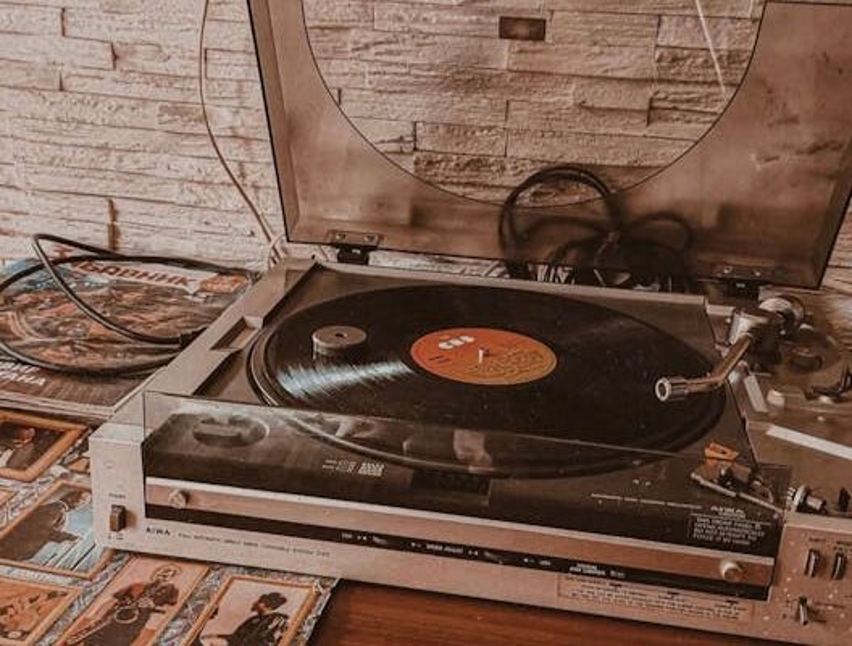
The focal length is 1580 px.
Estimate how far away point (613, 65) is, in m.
1.181
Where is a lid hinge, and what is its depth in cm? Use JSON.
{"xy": [743, 280], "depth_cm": 118.2}
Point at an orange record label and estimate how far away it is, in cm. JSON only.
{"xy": [483, 356], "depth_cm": 105.3}
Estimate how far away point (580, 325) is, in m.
1.103
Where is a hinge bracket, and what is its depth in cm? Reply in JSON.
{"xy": [354, 246], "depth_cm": 122.7}
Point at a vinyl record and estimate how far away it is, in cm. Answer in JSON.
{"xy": [483, 378], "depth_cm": 101.8}
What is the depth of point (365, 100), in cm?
120.5
